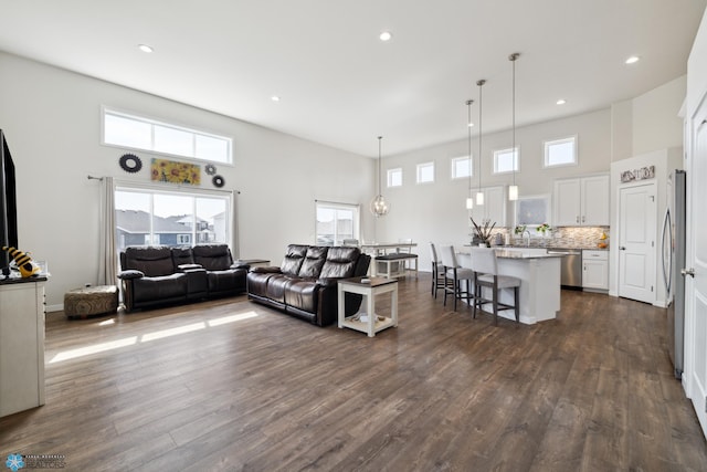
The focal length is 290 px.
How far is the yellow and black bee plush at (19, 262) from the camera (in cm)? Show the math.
Edge pixels: (6, 246), (30, 277)
Actual span ≈ 27.7 cm
Apparent span = √((30 − 6)² + (277 − 246)²) = 39 px
Distance = focal length × actual span ÷ apparent span = 290 × 27.7 ÷ 39 = 206.0 cm
